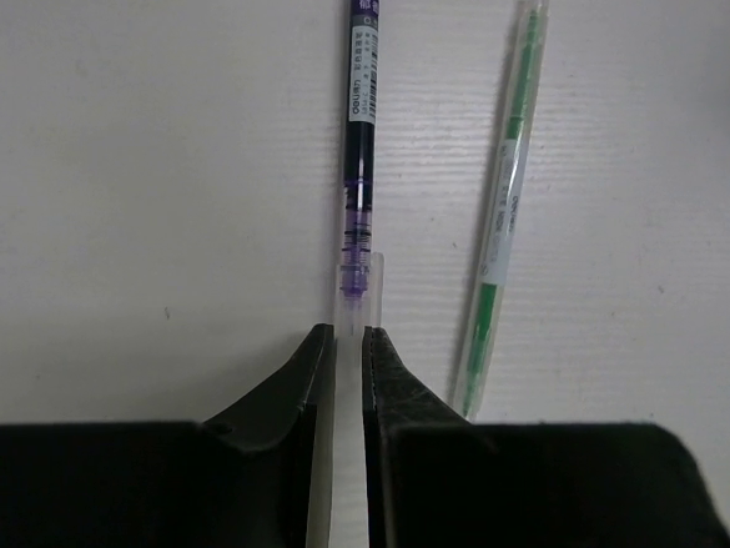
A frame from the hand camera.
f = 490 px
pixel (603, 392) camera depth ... 0.175 m.
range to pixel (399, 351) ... 0.165 m.
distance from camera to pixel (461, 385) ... 0.167 m.
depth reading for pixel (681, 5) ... 0.175 m.
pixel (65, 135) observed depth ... 0.150 m.
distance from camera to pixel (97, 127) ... 0.151 m.
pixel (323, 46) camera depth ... 0.159 m.
